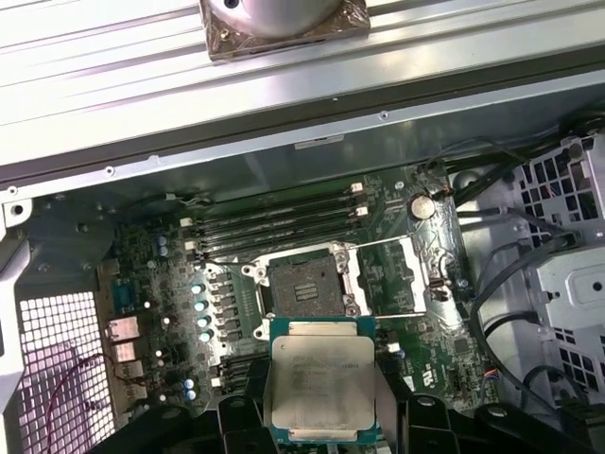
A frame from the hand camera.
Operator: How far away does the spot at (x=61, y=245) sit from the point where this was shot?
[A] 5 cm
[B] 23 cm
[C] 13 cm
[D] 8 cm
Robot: B
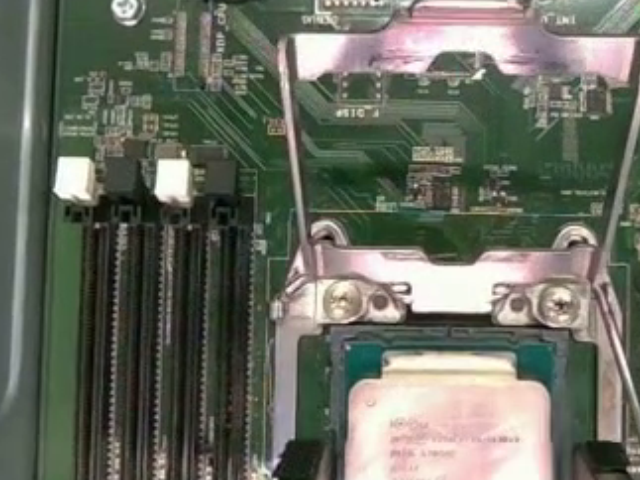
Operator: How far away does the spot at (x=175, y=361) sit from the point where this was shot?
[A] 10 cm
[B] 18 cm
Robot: B
